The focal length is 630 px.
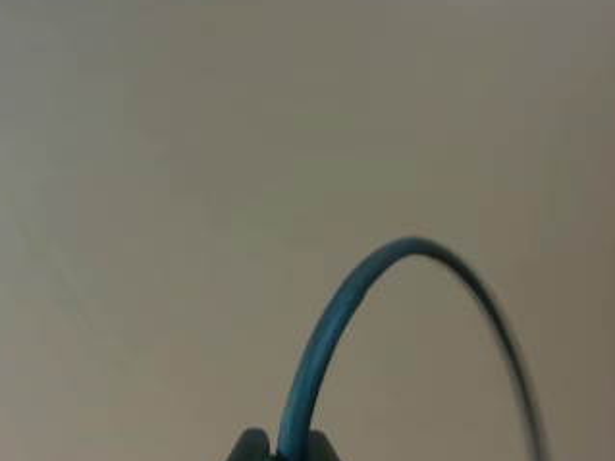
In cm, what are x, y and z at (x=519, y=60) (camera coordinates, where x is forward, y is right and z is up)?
(40.4, 13.6, 10.9)

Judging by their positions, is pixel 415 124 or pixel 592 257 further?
pixel 592 257

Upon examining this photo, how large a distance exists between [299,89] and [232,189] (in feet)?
0.285

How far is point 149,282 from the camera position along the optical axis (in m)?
0.481

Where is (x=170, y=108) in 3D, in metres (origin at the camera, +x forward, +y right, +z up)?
(0.429, -0.095, 0.084)

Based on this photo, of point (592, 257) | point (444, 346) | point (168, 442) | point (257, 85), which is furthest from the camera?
point (168, 442)

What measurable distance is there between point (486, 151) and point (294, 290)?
0.172 meters

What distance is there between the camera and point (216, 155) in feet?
1.444

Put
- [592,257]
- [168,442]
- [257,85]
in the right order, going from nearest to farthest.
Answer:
1. [257,85]
2. [592,257]
3. [168,442]

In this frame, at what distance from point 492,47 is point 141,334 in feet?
1.104

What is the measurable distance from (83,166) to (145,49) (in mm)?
99

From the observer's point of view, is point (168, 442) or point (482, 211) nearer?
point (482, 211)

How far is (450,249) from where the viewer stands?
1.497 feet

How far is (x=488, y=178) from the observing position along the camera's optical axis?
43.5cm

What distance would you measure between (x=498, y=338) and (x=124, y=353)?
0.298 m

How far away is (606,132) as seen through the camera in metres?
0.418

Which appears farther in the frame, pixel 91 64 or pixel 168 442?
pixel 168 442

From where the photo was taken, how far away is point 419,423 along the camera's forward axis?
20.49 inches

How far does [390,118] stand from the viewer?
0.424 m

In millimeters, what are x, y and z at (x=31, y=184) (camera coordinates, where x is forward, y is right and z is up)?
(456, -205, 34)

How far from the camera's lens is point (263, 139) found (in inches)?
17.09

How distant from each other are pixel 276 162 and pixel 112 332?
197mm

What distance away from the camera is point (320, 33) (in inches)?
15.94
